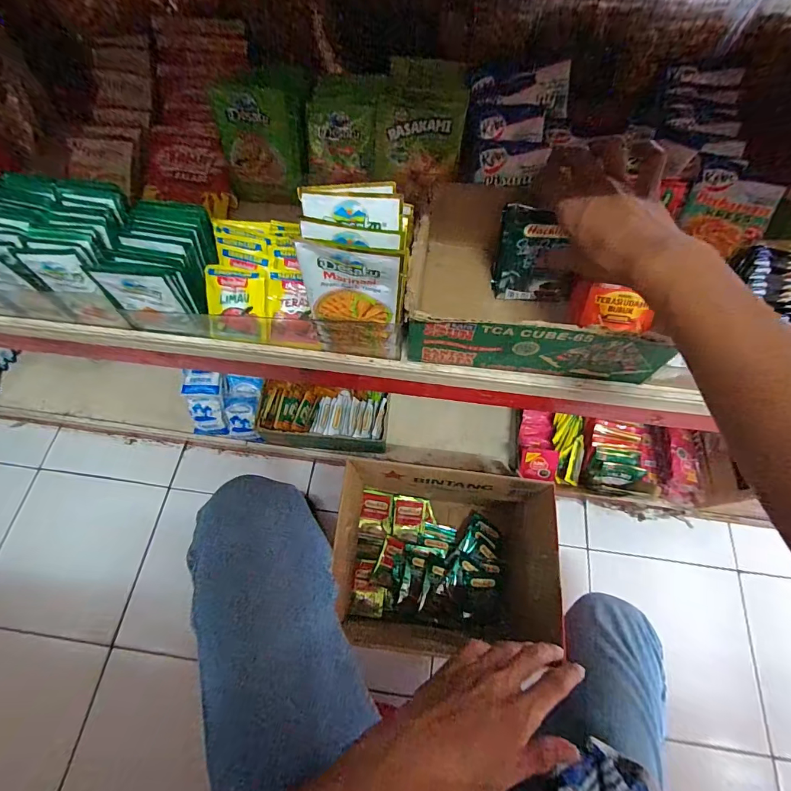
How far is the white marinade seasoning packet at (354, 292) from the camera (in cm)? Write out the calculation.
Edge pixels: (350, 250), (350, 353)
True size ~ 9.5 cm
Apparent size = 353 - 250 = 103 px
Focal length ~ 400 px
Depth = focal length * true size / apparent size = 400 * 9.5 / 103 = 36.9 cm
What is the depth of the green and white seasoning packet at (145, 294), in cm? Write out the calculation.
Edge pixels: (89, 270), (197, 326)
True size ~ 12.5 cm
Apparent size = sqrt((197 - 89)**2 + (326 - 270)**2) = 122 px
Depth = focal length * true size / apparent size = 400 * 12.5 / 122 = 41.0 cm
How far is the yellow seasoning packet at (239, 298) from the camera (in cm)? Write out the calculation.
Edge pixels: (235, 270), (236, 339)
True size ~ 7.6 cm
Apparent size = sqrt((236 - 235)**2 + (339 - 270)**2) = 69 px
Depth = focal length * true size / apparent size = 400 * 7.6 / 69 = 44.1 cm
